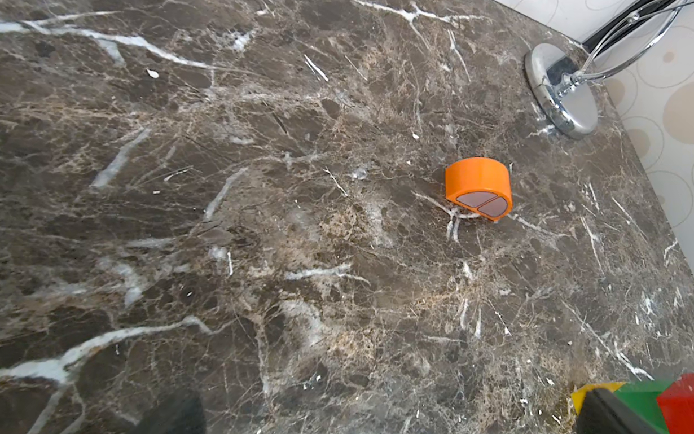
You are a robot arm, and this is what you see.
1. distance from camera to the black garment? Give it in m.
Not found
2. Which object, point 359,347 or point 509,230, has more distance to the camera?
point 509,230
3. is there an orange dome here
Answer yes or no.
Yes
